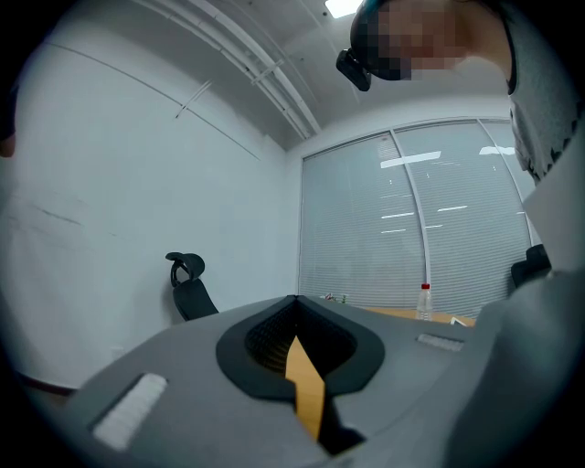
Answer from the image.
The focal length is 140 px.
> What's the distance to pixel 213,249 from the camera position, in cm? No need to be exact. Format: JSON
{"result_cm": 90}
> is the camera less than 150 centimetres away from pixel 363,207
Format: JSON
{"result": true}
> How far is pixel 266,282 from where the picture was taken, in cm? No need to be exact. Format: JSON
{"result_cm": 128}
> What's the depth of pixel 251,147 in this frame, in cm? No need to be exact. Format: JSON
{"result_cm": 126}
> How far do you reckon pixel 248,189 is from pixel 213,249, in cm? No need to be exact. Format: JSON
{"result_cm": 62}
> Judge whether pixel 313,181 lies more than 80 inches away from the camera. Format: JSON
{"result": false}
